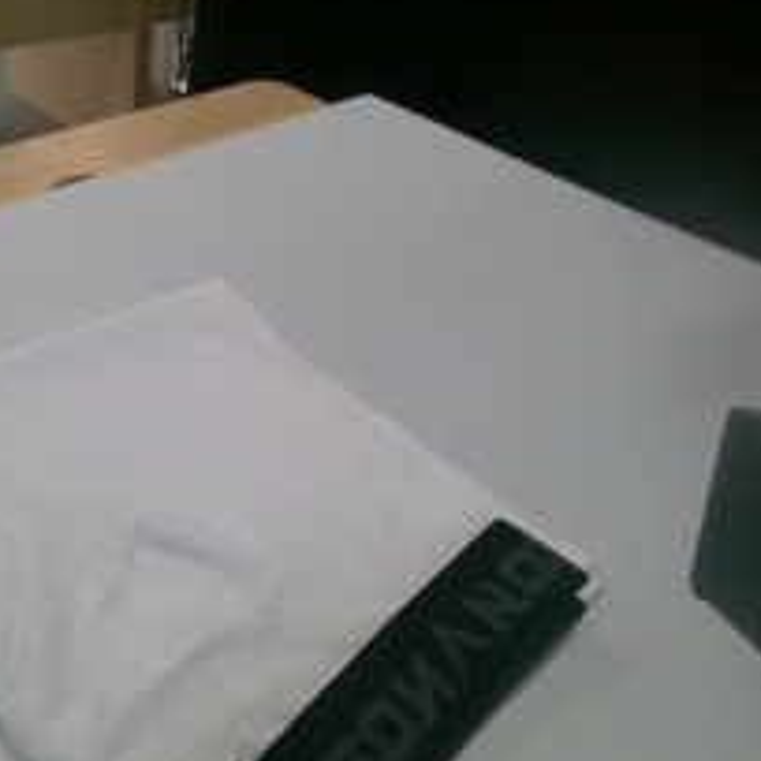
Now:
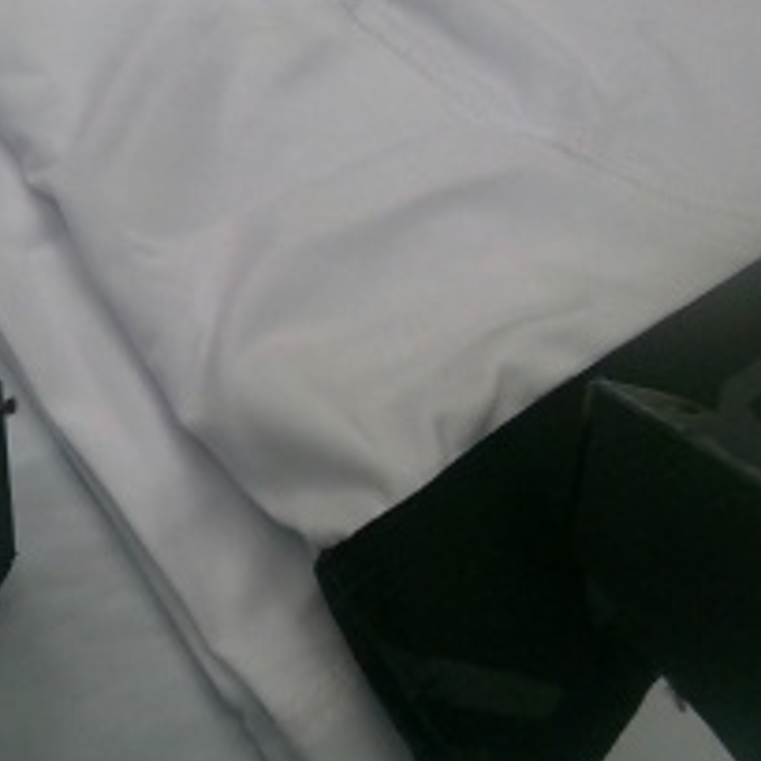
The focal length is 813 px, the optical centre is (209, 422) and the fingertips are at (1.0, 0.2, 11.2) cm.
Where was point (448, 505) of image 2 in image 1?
out of view
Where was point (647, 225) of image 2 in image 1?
[308, 637]
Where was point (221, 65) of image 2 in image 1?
[67, 611]
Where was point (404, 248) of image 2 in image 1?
[182, 690]
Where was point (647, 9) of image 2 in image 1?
[294, 507]
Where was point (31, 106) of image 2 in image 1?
out of view
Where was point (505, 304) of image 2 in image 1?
[239, 709]
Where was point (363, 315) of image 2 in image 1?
[167, 735]
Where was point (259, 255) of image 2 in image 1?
[105, 715]
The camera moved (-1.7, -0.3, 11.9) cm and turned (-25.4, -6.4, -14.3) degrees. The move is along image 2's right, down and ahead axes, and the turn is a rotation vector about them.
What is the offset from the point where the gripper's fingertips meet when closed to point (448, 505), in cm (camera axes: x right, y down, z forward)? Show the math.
Match in image 1: out of view, so can't triangulate
Depth by eye: about 8.8 cm
Right of the camera = (x - centre x) * depth / focal length = (448 - 209) * 8.8 / 813 = 2.6 cm
Down from the camera = (y - centre y) * depth / focal length = (505 - 422) * 8.8 / 813 = 0.9 cm
Offset = (right, down, depth) - fingertips = (2.6, 0.9, 8.8) - (1.0, 0.2, 11.2) = (1.6, 0.7, -2.4) cm
If I closed now, would that point be between the fingertips? maybe
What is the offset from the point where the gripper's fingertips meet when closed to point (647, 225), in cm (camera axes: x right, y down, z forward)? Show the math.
Match in image 1: (308, 637)
Lens distortion: small
With the camera's turn undone = (308, 637) rotated by (25.4, 6.4, 14.3) degrees = (388, 303)
Parallax in x = 388 - 647 = -259 px
Pixels from centre = 388 - 209 = 179 px
Depth = (focal length * move right - pixels from centre * move ahead) / parallax = (813 * (-1.7) - 179 * 11.9) / (-259) = (-1382.1 - 2130.1) / (-259) = -3512.2 / (-259) = 13.6 cm
Right of the camera = (x - centre x) * depth / focal length = (647 - 209) * 13.6 / 813 = 7.3 cm
Down from the camera = (y - centre y) * depth / focal length = (225 - 422) * 13.6 / 813 = -3.3 cm
Offset = (right, down, depth) - fingertips = (7.3, -3.3, 13.6) - (1.0, 0.2, 11.2) = (6.3, -3.5, 2.4) cm
If I closed now, would that point be between the fingertips? no
